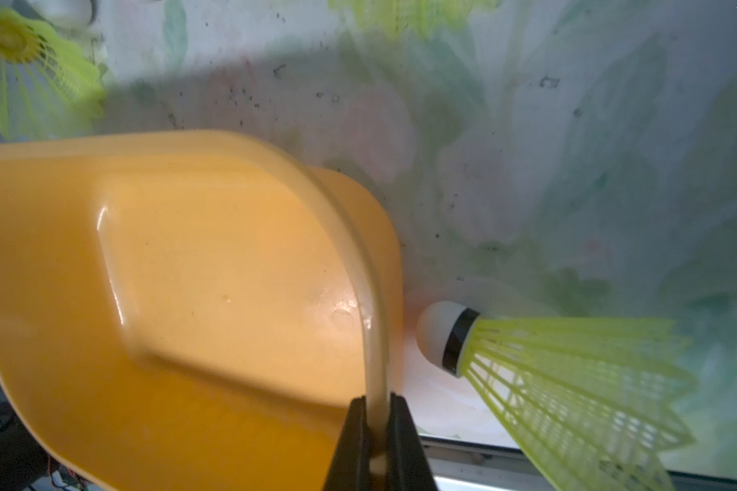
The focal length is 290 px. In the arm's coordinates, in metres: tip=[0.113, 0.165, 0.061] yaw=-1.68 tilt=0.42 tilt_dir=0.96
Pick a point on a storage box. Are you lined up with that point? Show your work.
Storage box: at (181, 269)
Spot straight below the gripper: (410, 325)
Gap right in the picture: about -0.149 m
Gap up in the picture: about 0.010 m
Picture right, in the arm's axes = (cos(yaw), sin(yaw)) = (cos(-1.68), sin(-1.68)) = (-0.109, -0.994)
Picture up, in the arm's axes = (-sin(yaw), cos(yaw)) = (0.994, -0.109)
Move = gap right * picture right + gap up * picture up = -0.149 * (-0.109, -0.994) + 0.010 * (0.994, -0.109) = (0.026, 0.147) m
New position = tip + move = (0.113, 0.165) + (0.026, 0.147) = (0.139, 0.312) m
Distance to move = sqrt(0.026^2 + 0.147^2) = 0.149 m
Lined up (within 0.02 m)? 0.149 >= 0.02, so no
